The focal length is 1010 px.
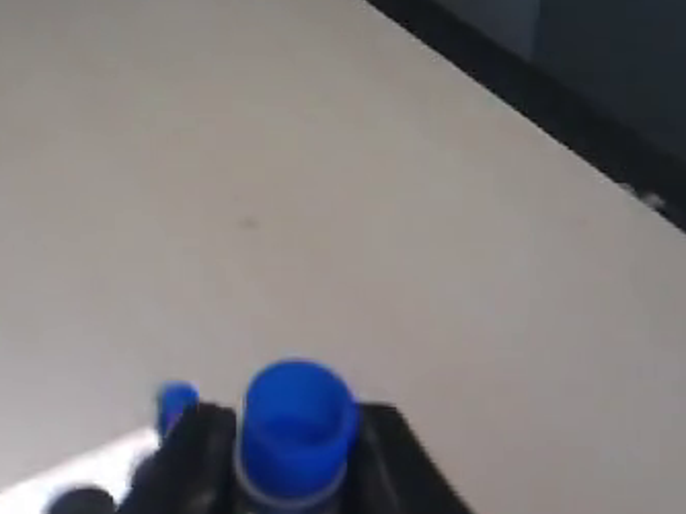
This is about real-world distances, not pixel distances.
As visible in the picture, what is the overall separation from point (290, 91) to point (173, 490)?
557mm

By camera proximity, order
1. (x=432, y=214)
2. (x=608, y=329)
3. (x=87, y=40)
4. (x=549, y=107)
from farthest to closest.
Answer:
(x=549, y=107)
(x=87, y=40)
(x=432, y=214)
(x=608, y=329)

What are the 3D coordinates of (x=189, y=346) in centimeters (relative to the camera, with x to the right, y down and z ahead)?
(-7.0, 4.1, 45.9)

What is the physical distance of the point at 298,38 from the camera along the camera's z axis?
0.693 metres

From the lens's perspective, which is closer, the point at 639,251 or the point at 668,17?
the point at 639,251

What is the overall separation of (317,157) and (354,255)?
3.54 inches

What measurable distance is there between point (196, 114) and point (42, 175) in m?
0.105

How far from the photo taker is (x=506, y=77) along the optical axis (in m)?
1.069

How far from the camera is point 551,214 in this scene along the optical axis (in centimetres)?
54.7

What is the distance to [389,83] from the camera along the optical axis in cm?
65.0

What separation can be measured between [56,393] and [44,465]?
0.126ft

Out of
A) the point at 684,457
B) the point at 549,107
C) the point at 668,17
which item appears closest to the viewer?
the point at 684,457

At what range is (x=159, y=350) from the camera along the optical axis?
1.497 feet

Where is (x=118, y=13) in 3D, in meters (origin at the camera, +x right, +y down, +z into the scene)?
(-0.161, -0.175, 0.714)

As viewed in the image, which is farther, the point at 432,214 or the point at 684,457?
the point at 432,214

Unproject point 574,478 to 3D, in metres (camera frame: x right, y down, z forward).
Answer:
(0.092, 0.088, 0.415)

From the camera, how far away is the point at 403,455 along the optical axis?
4.06 inches

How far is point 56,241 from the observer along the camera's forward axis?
512 millimetres

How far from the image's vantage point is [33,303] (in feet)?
1.561

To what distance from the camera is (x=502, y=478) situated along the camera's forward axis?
16.25 inches

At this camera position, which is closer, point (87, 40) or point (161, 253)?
point (161, 253)

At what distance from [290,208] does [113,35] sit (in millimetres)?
231

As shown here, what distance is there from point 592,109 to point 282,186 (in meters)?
0.554
